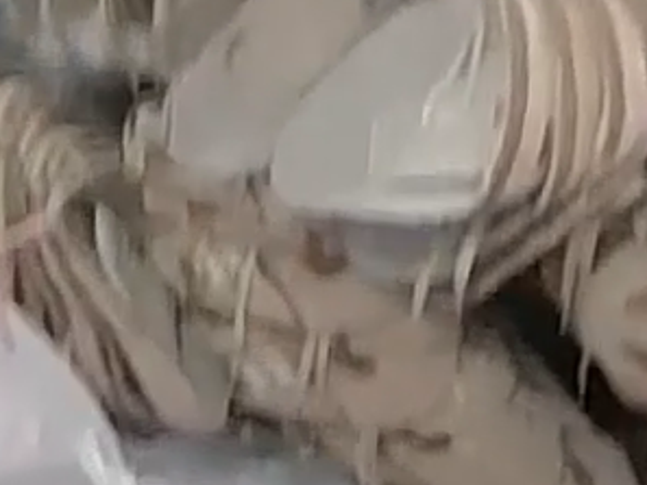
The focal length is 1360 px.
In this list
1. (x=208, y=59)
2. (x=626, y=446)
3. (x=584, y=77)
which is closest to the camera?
(x=584, y=77)

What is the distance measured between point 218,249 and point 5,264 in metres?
0.18

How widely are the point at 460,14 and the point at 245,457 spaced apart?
36.8 centimetres

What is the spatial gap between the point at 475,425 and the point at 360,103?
0.773ft

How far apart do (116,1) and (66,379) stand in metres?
0.30

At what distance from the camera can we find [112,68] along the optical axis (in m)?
1.09

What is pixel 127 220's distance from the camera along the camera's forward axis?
1.08 m

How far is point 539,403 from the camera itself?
0.98m

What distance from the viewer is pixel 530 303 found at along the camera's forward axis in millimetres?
994

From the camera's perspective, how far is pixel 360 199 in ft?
3.05

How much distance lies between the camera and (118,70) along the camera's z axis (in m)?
1.10

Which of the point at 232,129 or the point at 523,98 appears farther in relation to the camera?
the point at 232,129

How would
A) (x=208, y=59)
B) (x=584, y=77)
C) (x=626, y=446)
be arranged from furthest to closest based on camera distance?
(x=626, y=446)
(x=208, y=59)
(x=584, y=77)

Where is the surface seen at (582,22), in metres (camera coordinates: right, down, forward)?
(0.152, -0.130, 0.807)

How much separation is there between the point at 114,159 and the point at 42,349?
15.7 centimetres

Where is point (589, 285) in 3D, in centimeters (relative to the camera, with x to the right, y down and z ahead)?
(16.9, 2.8, 87.7)

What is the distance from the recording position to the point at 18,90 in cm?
108.0

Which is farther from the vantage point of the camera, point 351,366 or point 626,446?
point 626,446

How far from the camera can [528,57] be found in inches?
31.55

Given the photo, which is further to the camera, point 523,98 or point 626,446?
point 626,446

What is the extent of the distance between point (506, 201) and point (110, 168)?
363 millimetres

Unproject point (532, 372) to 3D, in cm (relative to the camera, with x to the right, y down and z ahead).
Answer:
(14.9, 9.3, 98.4)

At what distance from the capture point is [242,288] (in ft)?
3.23
